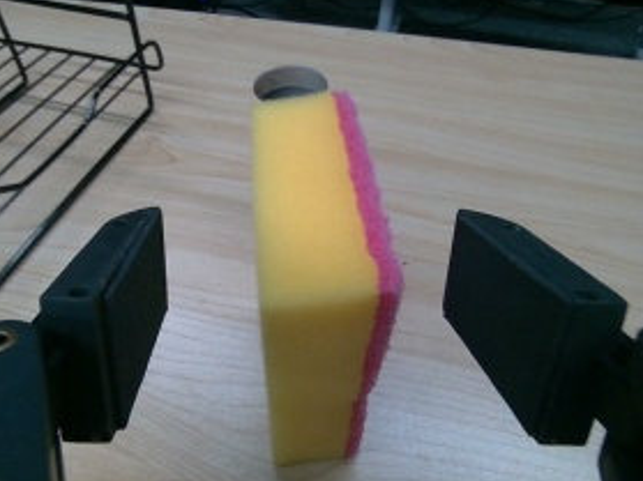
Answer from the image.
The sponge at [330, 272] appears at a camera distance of 10 cm.
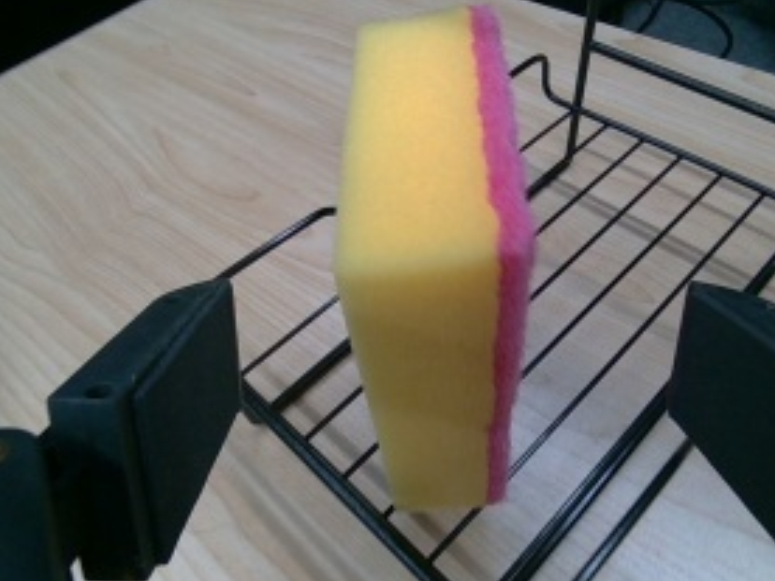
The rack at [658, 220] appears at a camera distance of 28 cm.
